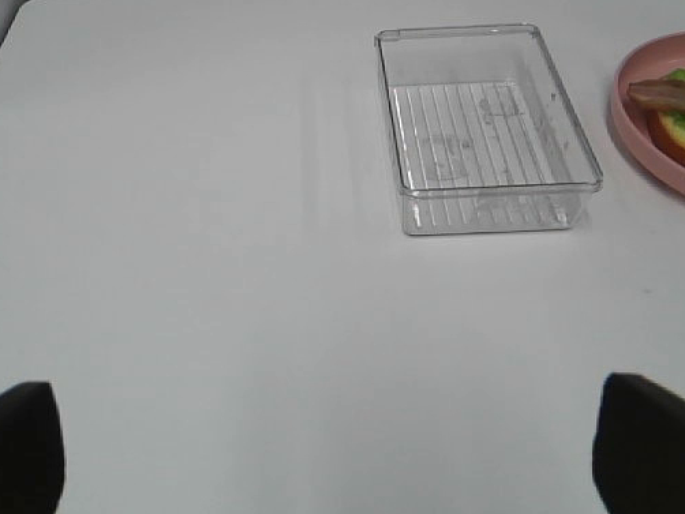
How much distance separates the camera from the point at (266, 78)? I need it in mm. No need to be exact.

587mm

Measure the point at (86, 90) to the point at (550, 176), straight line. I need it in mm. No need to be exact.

389mm

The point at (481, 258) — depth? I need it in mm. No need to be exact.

462mm

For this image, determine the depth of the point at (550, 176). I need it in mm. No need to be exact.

513mm

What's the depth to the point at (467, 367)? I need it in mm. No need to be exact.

407mm

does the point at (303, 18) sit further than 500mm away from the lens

Yes

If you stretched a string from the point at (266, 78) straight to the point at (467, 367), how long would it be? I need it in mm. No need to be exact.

319mm

